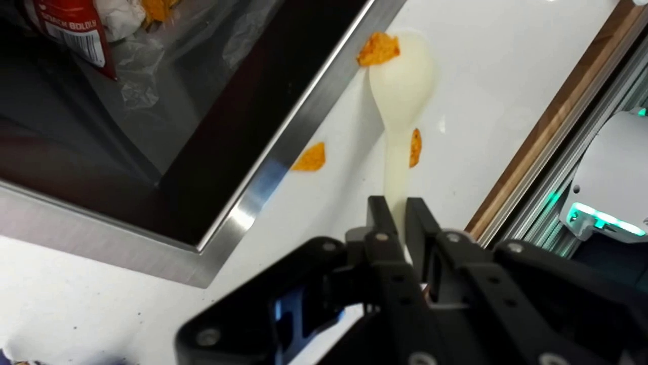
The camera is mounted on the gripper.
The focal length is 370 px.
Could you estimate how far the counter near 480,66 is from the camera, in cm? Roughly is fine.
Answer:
25 cm, roughly.
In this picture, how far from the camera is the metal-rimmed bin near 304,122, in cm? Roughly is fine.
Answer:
About 18 cm from the camera.
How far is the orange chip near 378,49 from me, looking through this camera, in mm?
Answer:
Approximately 192 mm.
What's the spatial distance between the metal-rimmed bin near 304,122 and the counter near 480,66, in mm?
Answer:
Best guess: 143 mm.
